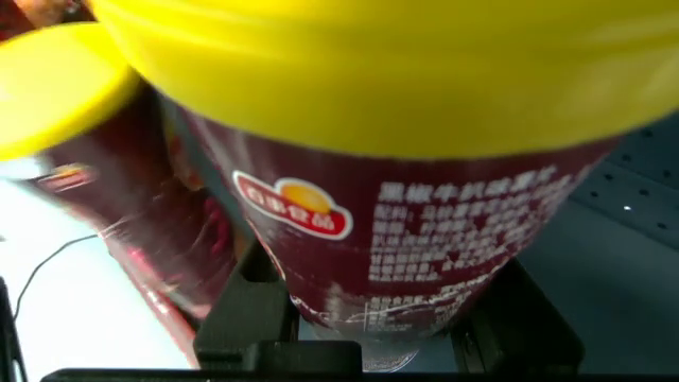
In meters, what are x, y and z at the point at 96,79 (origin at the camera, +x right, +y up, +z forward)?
(-0.069, 0.032, 0.100)

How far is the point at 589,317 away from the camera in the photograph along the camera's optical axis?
9.67 inches

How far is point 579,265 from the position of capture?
27.0cm

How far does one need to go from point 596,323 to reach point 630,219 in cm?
9.5

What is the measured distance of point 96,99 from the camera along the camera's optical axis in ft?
0.314

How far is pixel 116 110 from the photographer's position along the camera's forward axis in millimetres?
99

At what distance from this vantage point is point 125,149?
108 mm

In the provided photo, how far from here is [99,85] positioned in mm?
98

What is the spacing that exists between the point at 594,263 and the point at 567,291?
0.036 m

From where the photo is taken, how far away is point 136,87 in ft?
0.335

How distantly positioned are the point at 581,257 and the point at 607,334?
59mm

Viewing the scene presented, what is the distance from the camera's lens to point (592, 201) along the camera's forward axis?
0.962 ft

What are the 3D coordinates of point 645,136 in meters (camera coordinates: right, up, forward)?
(0.211, 0.037, 0.238)

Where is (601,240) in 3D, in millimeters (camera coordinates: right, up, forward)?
(214, -41, 282)

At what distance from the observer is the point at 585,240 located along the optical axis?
11.13 inches

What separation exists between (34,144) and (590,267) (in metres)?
0.335
